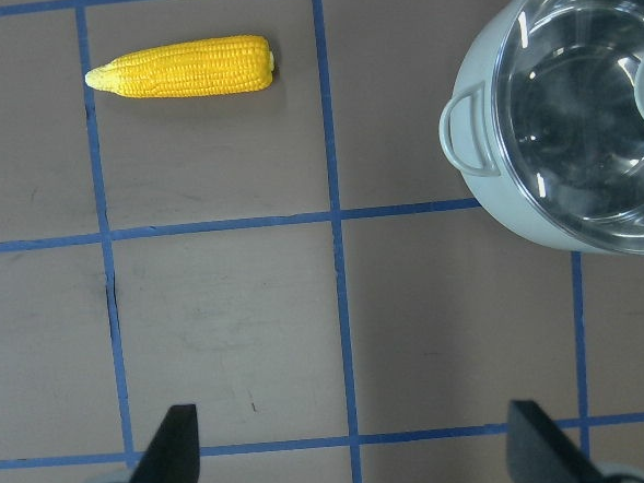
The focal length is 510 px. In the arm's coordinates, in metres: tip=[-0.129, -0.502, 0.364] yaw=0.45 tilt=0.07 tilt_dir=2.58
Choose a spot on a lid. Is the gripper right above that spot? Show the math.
Lid: pixel (574, 129)
Where the gripper would land: (333, 270)
Gap right in the image ≈ 0.215 m
Gap up in the image ≈ 0.133 m
Image right, in the arm's axes = (cos(yaw), sin(yaw)) = (cos(0.45), sin(0.45)) = (0.900, 0.435)
Image up, in the arm's axes = (-sin(yaw), cos(yaw)) = (-0.435, 0.900)
Move = gap right · image right + gap up · image up = 0.215 · (0.900, 0.435) + 0.133 · (-0.435, 0.900) = (0.136, 0.213) m
Target = tip + move = (-0.129, -0.502) + (0.136, 0.213) = (0.007, -0.289) m
Distance to move = √(0.136² + 0.213²) = 0.253 m
Lined up (within 0.02 m)? 0.253 ≥ 0.02, so no
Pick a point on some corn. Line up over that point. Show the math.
Corn: pixel (236, 63)
Where the gripper would land: (333, 270)
Gap right in the image ≈ -0.089 m
Gap up in the image ≈ 0.198 m
Image right, in the arm's axes = (cos(yaw), sin(yaw)) = (cos(0.45), sin(0.45)) = (0.900, 0.435)
Image up, in the arm's axes = (-sin(yaw), cos(yaw)) = (-0.435, 0.900)
Move = gap right · image right + gap up · image up = -0.089 · (0.900, 0.435) + 0.198 · (-0.435, 0.900) = (-0.166, 0.139) m
Target = tip + move = (-0.129, -0.502) + (-0.166, 0.139) = (-0.295, -0.363) m
Distance to move = √((-0.166)² + 0.139²) = 0.217 m
Already lined up (within 0.02 m)? 0.217 ≥ 0.02, so no
